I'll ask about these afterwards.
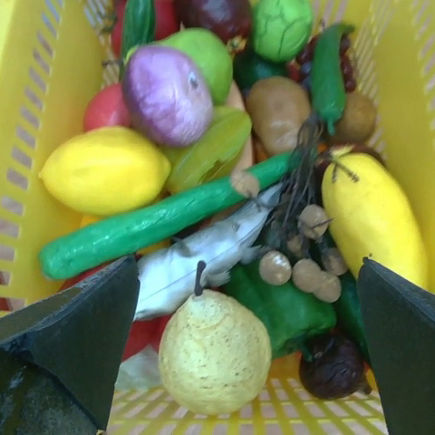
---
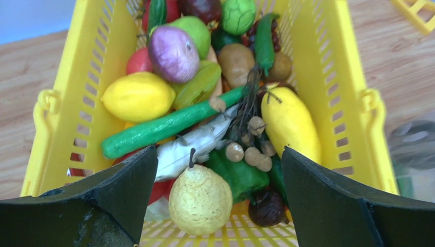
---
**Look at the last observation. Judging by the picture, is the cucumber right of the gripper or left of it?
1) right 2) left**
2

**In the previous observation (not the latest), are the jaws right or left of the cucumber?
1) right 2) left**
1

